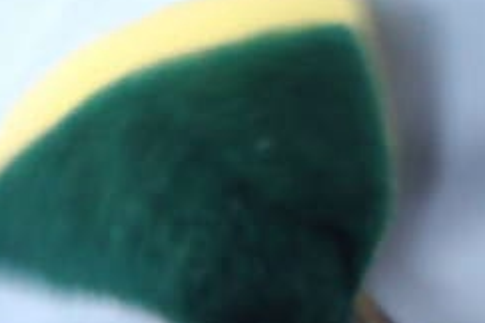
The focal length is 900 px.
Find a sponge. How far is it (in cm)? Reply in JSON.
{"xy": [192, 174], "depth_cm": 15.4}
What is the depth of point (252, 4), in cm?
18.7
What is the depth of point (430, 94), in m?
0.190
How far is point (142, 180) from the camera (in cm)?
15.9
